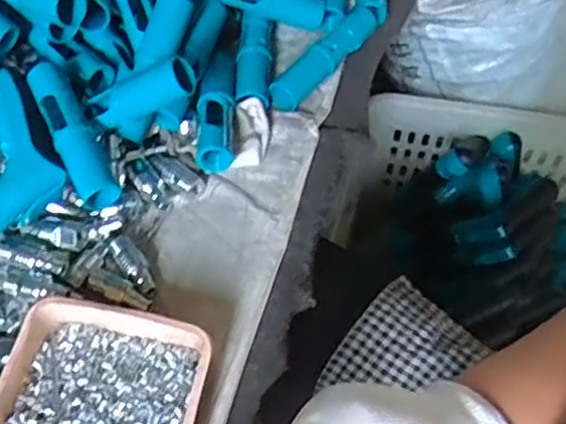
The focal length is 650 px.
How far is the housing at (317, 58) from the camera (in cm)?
58.1
